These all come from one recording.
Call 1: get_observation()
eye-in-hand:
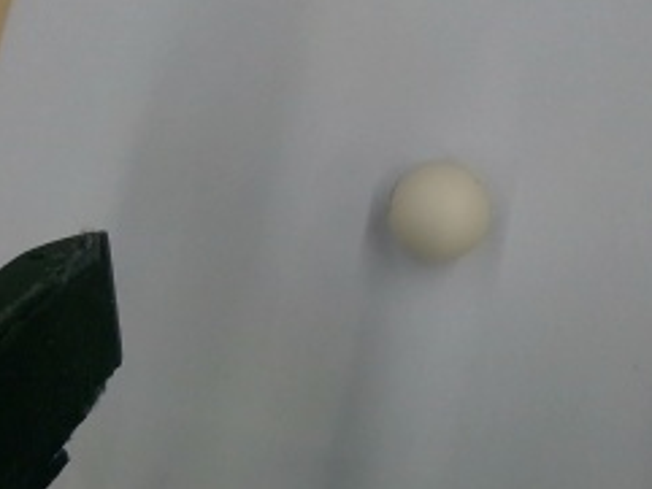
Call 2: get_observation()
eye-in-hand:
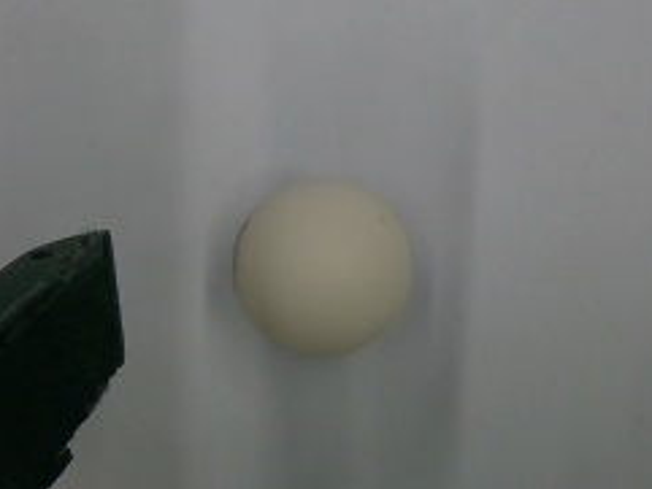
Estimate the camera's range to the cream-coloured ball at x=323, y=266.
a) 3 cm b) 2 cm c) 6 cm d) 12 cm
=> d)
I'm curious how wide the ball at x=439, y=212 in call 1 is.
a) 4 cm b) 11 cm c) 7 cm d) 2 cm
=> a)
